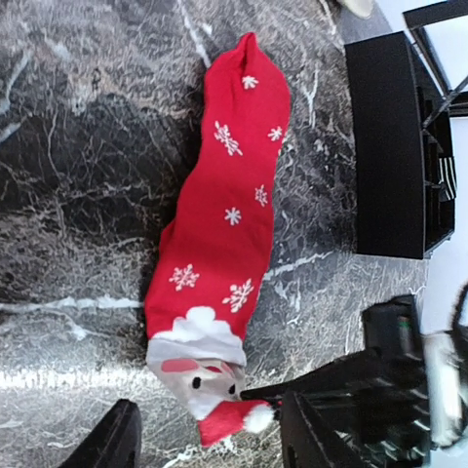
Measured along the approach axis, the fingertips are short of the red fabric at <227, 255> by 103 mm.
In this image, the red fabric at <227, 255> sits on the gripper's right.
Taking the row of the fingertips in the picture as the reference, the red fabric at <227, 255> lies above it.
